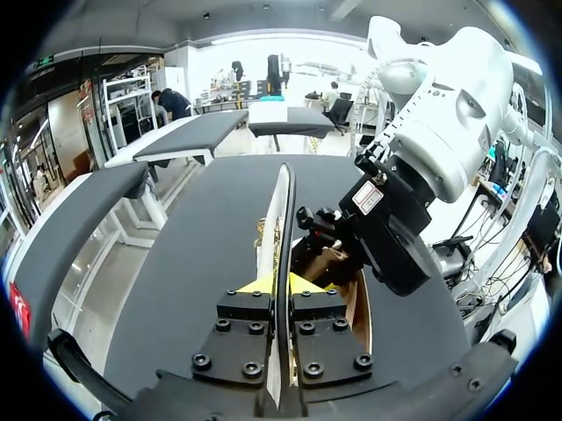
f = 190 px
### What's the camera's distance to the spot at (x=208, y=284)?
Maybe 12.5 inches.

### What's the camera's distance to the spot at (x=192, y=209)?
Maybe 20.0 inches.

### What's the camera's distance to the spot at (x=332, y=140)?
Maybe 147.3 inches.

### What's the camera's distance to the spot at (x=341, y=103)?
Maybe 145.4 inches.

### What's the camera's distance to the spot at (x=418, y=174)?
Maybe 5.0 inches.

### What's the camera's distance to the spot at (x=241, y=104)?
Maybe 176.1 inches.

